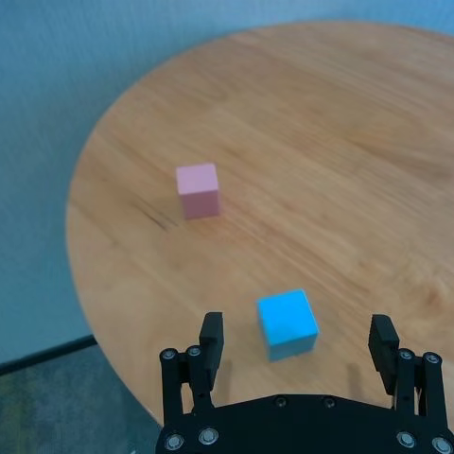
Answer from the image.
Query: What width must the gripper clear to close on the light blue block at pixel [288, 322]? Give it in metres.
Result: Looks like 0.032 metres.
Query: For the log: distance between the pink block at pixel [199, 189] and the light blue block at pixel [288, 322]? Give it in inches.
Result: Somewhere around 4.9 inches.
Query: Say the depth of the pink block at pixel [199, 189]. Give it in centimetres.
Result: I'd estimate 28.1 centimetres.
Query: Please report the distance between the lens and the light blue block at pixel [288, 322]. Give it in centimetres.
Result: I'd estimate 21.7 centimetres.
